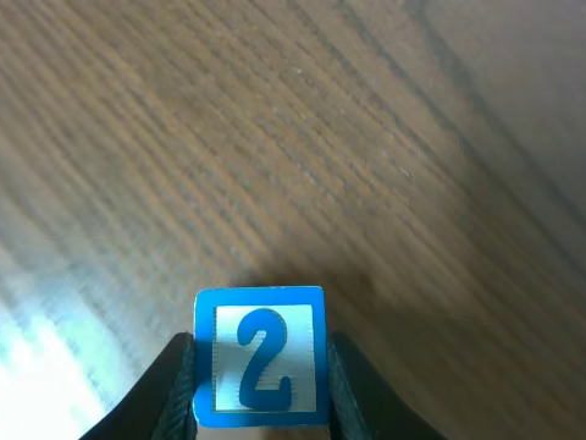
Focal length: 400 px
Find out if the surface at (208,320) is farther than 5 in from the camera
No.
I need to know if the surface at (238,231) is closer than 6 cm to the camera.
No.
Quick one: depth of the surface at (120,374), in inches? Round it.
5 in.
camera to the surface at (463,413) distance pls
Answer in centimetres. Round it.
12 cm.
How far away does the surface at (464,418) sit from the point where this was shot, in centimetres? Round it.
12 cm.
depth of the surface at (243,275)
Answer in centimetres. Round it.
13 cm.
